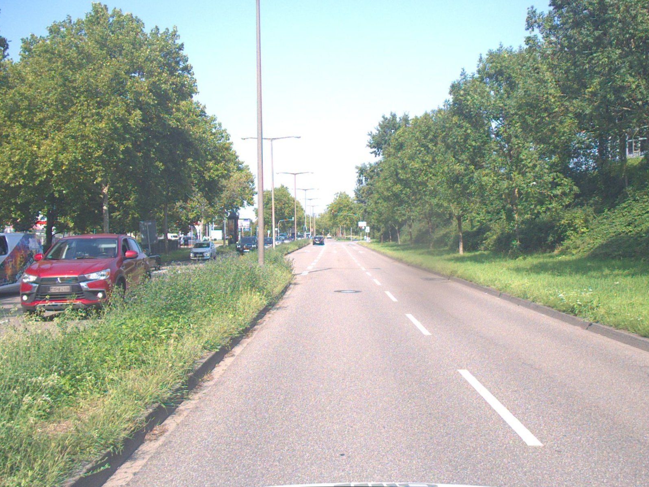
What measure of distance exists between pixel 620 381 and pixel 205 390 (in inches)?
179

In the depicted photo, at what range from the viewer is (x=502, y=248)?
1651 inches

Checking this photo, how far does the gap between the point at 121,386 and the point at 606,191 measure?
37.7m

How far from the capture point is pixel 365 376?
729 cm

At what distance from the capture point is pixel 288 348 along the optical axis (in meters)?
9.32

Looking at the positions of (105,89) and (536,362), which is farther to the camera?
(105,89)

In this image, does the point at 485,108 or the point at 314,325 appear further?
the point at 485,108

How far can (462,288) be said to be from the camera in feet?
69.3

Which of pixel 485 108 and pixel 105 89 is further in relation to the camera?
pixel 105 89

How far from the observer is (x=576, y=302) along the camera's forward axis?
1270cm

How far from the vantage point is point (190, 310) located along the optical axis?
10068mm

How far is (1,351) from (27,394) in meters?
0.36

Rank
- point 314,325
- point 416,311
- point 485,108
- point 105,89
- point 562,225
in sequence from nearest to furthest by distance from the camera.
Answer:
point 314,325 → point 416,311 → point 485,108 → point 562,225 → point 105,89

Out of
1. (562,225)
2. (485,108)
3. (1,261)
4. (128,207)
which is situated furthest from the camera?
(128,207)

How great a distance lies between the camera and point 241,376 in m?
7.37

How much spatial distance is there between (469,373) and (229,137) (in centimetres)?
5085

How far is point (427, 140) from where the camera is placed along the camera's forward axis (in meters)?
45.8

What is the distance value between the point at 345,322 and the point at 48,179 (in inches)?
1241

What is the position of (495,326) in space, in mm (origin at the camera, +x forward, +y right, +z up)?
(11944, 3145, -1447)

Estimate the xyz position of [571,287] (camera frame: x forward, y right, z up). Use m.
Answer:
(16.61, 6.35, -1.07)

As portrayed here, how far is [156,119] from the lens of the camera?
40.6 metres

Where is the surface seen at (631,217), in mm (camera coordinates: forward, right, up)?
(28954, 13827, 1100)

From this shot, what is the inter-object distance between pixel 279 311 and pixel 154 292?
16.2ft
